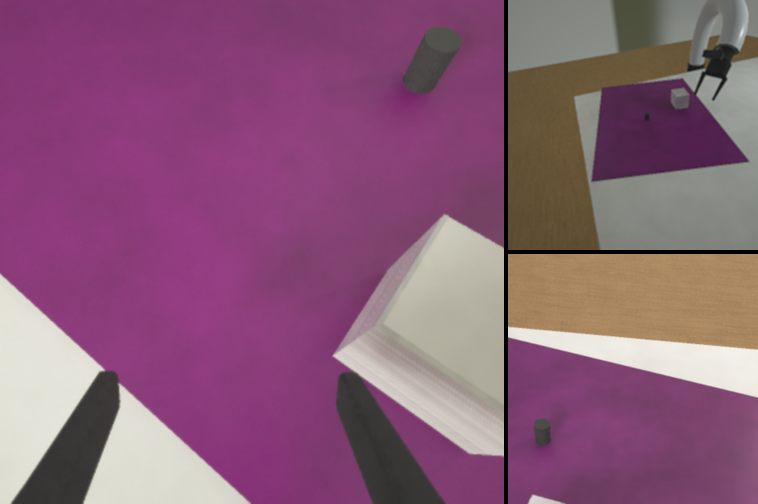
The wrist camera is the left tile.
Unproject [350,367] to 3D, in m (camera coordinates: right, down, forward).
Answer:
(0.040, 0.047, 0.174)

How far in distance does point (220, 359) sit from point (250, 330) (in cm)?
1.8

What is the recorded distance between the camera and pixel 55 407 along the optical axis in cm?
16.3

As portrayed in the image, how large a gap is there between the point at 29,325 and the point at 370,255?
0.518 feet

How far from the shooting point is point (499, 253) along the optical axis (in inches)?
5.59

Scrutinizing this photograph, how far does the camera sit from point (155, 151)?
8.48 inches

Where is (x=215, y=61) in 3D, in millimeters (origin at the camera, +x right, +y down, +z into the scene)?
(-21, -113, 244)

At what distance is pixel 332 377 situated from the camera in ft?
0.575

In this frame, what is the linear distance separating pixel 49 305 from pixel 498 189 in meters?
0.224

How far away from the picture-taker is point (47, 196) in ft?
0.657

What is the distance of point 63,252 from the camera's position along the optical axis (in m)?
0.189

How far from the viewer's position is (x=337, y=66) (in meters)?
0.248

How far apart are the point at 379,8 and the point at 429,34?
0.066 metres

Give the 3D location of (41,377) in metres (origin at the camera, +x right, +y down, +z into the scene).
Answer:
(-0.088, 0.052, 0.168)

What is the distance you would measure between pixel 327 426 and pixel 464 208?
0.413 feet

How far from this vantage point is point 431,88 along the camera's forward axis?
9.48 inches

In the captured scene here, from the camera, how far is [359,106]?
236mm
